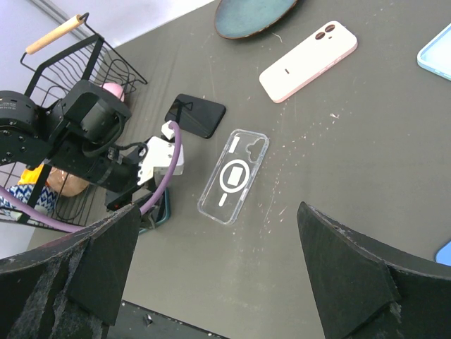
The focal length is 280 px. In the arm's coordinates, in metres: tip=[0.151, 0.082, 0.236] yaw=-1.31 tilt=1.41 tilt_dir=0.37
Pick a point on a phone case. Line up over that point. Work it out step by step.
Phone case: pixel (433, 58)
Spot straight below the gripper: (328, 269)
Gap right in the picture ≈ 0.174 m
Gap up in the picture ≈ 0.234 m
Picture right, in the arm's axes = (cos(yaw), sin(yaw)) = (cos(-1.31), sin(-1.31)) = (0.258, -0.966)
Picture up, in the arm's axes = (-sin(yaw), cos(yaw)) = (0.966, 0.258)
Move = gap right · picture right + gap up · picture up = 0.174 · (0.258, -0.966) + 0.234 · (0.966, 0.258) = (0.271, -0.108) m
Goal = tip + move = (0.151, 0.082) + (0.271, -0.108) = (0.422, -0.026) m
Distance to move = √(0.271² + (-0.108)²) = 0.292 m
Lined up before moving (within 0.02 m)? 0.292 ≥ 0.02, so no
